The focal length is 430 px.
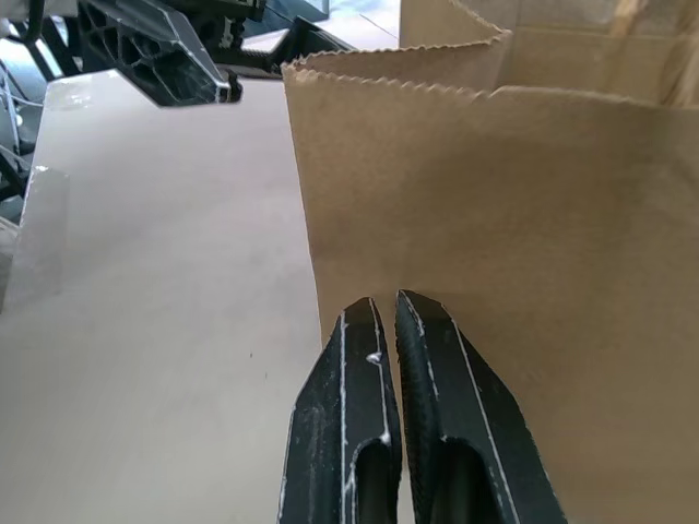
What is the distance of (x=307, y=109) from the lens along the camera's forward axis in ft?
0.266

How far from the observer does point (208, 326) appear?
21.5 centimetres

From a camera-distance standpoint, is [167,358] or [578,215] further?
[167,358]

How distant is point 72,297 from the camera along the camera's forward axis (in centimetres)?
24.3

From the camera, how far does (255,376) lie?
0.193 meters

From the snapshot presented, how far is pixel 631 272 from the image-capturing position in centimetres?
8.0

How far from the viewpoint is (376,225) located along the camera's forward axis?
0.297 ft

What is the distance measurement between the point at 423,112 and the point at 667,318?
6.1 centimetres

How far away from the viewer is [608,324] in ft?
0.286

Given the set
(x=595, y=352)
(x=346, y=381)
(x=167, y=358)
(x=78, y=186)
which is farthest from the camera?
(x=78, y=186)

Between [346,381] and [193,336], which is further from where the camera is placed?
[193,336]

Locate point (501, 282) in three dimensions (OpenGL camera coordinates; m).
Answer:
(0.033, -0.004, -0.089)

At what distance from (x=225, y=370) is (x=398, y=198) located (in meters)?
0.144

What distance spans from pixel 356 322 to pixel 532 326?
0.131ft

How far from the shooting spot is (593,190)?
73mm

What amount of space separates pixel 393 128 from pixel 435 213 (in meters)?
0.019

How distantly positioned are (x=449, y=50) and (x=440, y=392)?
77 mm

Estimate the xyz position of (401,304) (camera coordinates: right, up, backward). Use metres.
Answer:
(0.012, -0.009, -0.091)

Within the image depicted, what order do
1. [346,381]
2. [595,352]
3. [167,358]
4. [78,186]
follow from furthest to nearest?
[78,186]
[167,358]
[595,352]
[346,381]

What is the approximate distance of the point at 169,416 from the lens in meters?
0.184

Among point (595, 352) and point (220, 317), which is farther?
point (220, 317)

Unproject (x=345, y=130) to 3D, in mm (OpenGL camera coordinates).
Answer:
(0, 24, -80)
